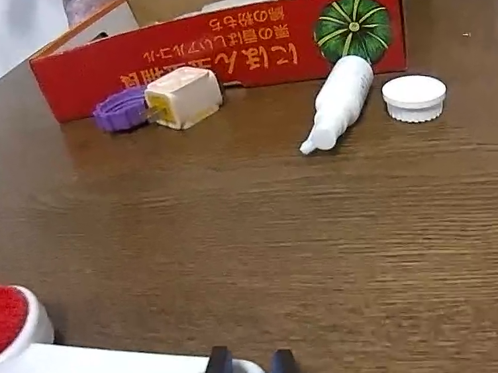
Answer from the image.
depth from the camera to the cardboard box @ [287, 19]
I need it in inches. 13.3in
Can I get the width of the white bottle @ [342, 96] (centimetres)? 2.8cm
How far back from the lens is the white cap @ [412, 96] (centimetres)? 28.3cm
